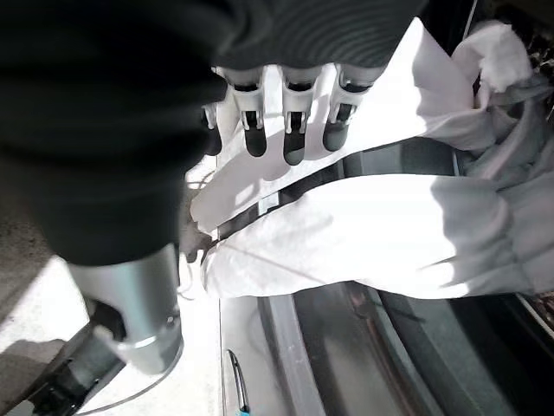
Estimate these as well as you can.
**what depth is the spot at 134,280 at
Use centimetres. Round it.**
8

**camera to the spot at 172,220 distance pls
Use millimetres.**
76

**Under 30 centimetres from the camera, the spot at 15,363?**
No.

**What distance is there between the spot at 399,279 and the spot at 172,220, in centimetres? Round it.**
17

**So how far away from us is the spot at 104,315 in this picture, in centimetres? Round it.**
9

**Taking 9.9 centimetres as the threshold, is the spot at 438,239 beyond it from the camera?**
Yes.

